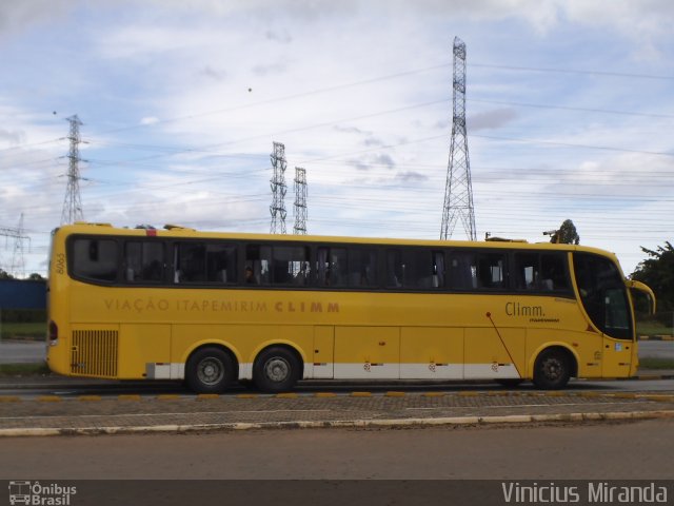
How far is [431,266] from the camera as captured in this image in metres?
19.4

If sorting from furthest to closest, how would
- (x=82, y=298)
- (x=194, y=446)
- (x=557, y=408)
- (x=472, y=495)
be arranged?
(x=82, y=298)
(x=557, y=408)
(x=194, y=446)
(x=472, y=495)

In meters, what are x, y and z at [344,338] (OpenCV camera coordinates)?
(0.17, 1.86, 18.75)

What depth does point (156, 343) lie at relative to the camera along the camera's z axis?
18.0m

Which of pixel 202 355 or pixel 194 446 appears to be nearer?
pixel 194 446

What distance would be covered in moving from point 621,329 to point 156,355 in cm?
1052

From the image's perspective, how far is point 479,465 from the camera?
9.23 metres

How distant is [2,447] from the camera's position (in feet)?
33.6

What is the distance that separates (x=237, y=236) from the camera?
1869 centimetres

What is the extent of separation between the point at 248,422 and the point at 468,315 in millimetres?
8627

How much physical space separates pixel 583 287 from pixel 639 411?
7.56 m

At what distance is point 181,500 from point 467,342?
12.4 metres

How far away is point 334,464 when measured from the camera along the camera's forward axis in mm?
9289

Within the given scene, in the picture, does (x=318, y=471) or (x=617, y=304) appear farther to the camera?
(x=617, y=304)

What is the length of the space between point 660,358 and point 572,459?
20597mm

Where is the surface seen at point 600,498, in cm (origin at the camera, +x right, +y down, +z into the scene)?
(237, 220, 777)

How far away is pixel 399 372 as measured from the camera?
744 inches

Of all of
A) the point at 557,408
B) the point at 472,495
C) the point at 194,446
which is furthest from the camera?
the point at 557,408

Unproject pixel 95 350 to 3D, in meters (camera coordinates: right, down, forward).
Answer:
(-4.91, 1.98, 17.61)

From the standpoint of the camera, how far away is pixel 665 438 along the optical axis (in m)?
10.9

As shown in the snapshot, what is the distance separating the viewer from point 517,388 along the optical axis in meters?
20.6

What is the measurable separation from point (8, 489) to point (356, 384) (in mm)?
14674

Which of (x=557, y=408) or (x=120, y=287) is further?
(x=120, y=287)
